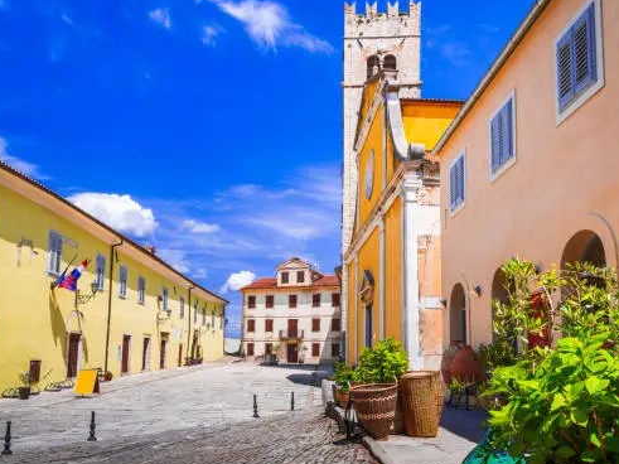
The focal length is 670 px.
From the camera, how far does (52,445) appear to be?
10952 mm

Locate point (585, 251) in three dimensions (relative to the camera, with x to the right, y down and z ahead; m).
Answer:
(3.59, 0.25, 8.61)

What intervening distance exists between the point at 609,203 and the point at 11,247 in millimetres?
17772

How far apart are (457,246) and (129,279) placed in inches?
873

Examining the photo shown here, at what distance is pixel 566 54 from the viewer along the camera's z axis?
850 centimetres

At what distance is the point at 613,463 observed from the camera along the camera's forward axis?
2.71m

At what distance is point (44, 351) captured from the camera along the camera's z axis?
22.5 meters

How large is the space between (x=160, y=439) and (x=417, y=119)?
40.7 feet

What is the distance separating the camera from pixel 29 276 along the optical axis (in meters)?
21.2

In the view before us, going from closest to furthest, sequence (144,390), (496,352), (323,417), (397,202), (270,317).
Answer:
1. (496,352)
2. (323,417)
3. (397,202)
4. (144,390)
5. (270,317)

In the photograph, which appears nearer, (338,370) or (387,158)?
(338,370)

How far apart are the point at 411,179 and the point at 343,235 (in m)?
27.5

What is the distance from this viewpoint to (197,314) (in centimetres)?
4988

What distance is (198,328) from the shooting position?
4992cm

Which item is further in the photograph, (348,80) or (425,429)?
(348,80)

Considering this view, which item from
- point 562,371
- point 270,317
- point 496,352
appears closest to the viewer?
point 562,371

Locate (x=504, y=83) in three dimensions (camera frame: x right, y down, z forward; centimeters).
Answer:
(326, -247, 1106)

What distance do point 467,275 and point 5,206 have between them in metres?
14.0

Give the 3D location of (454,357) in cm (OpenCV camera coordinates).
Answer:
(270, 234, 1241)

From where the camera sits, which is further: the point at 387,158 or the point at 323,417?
the point at 387,158

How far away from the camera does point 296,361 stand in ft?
219

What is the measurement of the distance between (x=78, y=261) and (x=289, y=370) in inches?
795

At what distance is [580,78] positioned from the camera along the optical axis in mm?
8054
